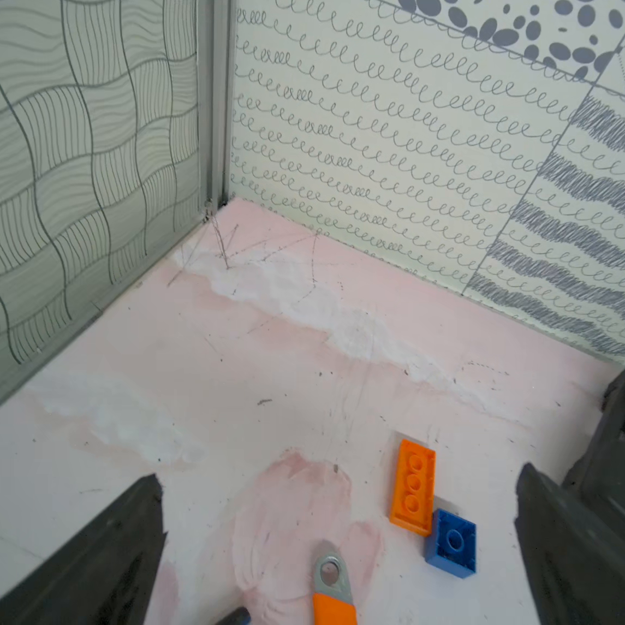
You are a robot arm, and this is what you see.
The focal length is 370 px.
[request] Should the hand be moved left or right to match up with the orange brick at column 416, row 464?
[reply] Right.
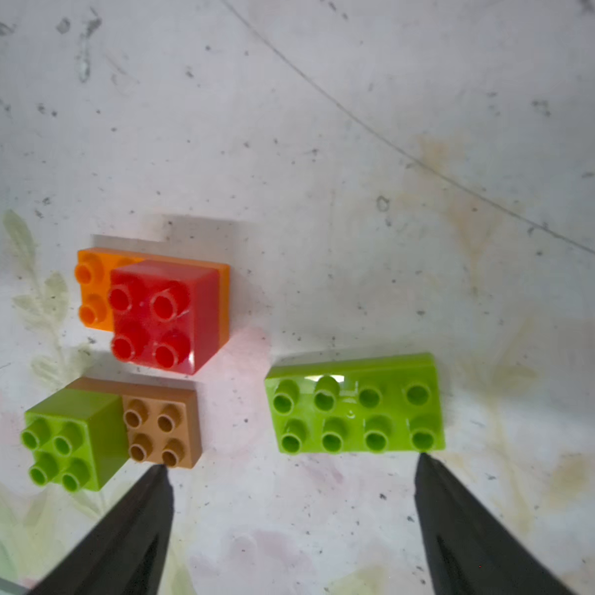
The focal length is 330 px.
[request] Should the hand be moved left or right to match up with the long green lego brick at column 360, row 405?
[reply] Right.
